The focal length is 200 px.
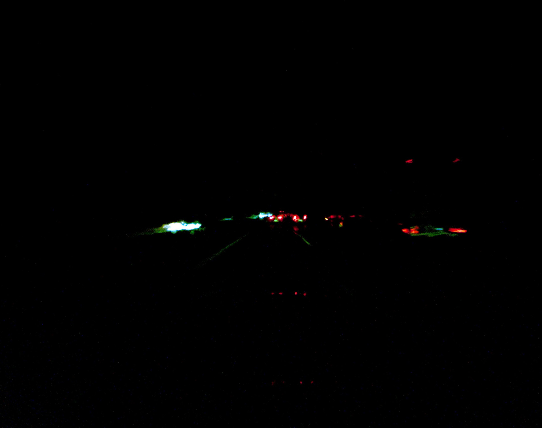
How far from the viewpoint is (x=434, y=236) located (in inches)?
341

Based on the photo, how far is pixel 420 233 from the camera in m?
8.74

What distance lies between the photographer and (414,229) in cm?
971

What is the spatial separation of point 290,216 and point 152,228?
4652 cm

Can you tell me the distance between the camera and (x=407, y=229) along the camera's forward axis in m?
9.49

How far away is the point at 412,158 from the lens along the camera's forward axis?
9.25m

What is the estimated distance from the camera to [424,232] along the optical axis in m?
8.71

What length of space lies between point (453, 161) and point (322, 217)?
46.1m

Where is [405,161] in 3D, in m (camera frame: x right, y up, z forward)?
(6.26, 2.44, 9.74)

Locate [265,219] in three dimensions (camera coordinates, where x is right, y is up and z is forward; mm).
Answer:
(-1404, -960, 29844)

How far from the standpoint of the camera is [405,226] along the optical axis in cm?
957

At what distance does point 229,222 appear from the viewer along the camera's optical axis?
17999mm

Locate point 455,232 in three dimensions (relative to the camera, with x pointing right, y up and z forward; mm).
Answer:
(7797, -821, 8734)

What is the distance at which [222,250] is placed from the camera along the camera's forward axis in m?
8.69
